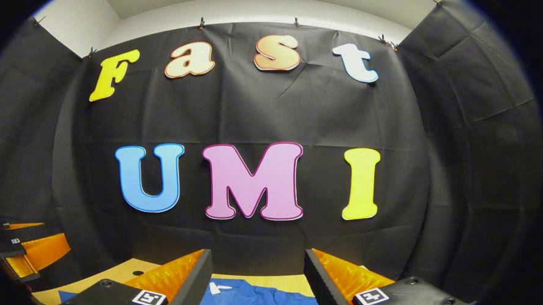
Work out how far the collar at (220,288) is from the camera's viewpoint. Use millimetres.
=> ~542 millimetres.
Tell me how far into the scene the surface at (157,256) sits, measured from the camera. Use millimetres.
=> ~635 millimetres.
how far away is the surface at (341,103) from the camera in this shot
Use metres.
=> ~0.73 metres.
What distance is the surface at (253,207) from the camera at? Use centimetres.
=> ~66 centimetres.
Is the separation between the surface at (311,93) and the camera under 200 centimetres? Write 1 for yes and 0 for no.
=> 1
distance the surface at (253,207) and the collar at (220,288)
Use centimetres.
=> ~40 centimetres.
